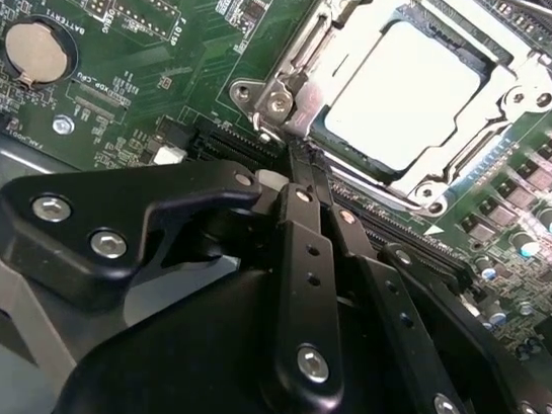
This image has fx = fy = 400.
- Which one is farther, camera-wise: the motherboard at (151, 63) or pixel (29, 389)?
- pixel (29, 389)
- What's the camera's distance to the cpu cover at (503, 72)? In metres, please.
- ~0.133 metres
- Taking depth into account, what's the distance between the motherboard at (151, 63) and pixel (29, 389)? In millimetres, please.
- ~177 millimetres
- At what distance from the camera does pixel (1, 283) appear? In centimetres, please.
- ~7.1 centimetres
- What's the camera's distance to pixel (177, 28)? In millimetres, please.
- ~130 millimetres
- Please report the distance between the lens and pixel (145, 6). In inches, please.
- ~5.0 inches
